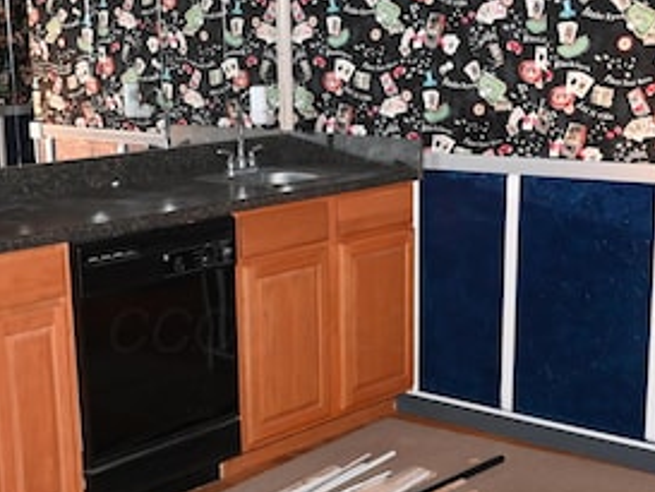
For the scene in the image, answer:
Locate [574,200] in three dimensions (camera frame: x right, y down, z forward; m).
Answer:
(0.84, -0.15, 4.18)

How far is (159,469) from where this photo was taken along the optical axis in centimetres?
379

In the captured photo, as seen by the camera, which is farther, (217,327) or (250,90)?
(250,90)

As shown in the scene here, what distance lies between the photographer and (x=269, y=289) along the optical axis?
4.10m

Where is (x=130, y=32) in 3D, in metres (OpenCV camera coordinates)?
(-0.73, -0.79, 4.51)

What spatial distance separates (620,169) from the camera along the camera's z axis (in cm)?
405

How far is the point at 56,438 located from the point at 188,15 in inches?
76.1

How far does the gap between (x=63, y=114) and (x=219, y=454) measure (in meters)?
1.31

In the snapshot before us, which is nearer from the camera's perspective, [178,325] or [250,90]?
[178,325]

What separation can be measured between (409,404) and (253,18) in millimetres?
1650

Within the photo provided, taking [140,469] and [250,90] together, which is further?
[250,90]

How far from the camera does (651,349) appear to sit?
4083 millimetres

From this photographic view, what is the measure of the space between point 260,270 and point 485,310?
36.8 inches

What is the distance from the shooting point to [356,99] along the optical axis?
15.6 feet

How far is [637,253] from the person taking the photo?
13.3 ft

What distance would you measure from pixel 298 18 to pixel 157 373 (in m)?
1.73

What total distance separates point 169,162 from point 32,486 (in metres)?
1.57

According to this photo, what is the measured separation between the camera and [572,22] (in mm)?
4091

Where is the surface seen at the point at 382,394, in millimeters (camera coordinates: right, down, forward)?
(211, 570, 4622)

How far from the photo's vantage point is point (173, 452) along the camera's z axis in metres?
3.84

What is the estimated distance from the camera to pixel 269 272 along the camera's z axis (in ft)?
13.4
